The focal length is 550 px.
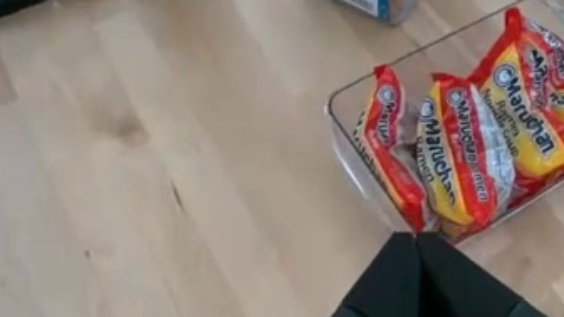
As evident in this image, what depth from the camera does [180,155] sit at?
538 mm

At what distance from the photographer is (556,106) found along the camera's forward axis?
419 mm

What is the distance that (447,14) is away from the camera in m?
0.590

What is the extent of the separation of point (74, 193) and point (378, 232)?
0.913ft

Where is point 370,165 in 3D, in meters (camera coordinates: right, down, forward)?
(0.068, 0.005, 0.416)

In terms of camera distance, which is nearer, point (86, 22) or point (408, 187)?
point (408, 187)

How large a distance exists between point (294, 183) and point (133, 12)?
27.3cm

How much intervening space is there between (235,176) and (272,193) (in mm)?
39

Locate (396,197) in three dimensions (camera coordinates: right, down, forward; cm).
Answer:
(8.3, 2.8, 38.7)

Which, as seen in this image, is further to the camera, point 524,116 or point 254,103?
point 254,103

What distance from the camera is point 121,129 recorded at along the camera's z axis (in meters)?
0.557

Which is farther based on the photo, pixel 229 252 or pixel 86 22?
pixel 86 22

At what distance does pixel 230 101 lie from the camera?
56.1 cm

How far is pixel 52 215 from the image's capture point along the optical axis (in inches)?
20.56

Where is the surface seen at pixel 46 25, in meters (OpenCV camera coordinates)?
(-0.247, -0.141, 0.627)

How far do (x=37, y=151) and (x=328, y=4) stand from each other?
0.329 metres

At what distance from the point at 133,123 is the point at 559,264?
42.1 cm

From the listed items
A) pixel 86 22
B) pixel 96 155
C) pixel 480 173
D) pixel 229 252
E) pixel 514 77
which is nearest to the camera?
pixel 480 173

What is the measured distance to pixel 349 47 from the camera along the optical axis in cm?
58.0

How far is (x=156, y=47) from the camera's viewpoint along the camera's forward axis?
60.0cm

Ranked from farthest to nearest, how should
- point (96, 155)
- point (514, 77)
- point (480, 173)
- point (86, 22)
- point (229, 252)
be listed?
1. point (86, 22)
2. point (96, 155)
3. point (229, 252)
4. point (514, 77)
5. point (480, 173)

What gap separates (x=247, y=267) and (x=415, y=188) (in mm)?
170

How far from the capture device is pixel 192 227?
0.503m
